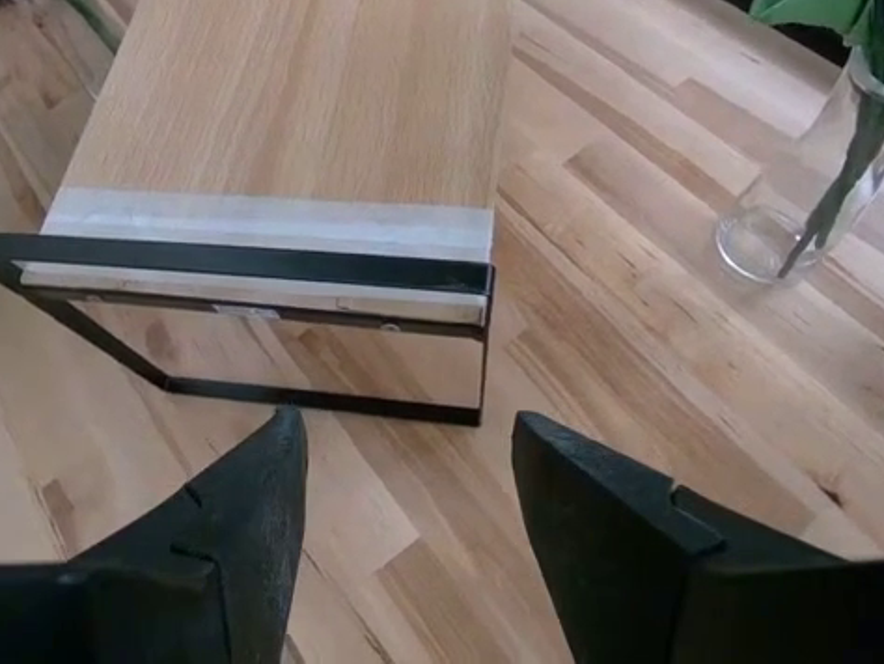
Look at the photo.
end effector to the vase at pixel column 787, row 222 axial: 231 millimetres.
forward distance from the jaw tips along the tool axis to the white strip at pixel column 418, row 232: 137 millimetres.
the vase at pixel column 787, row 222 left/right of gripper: Right.
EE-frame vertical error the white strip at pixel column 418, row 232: Up 9 millimetres.
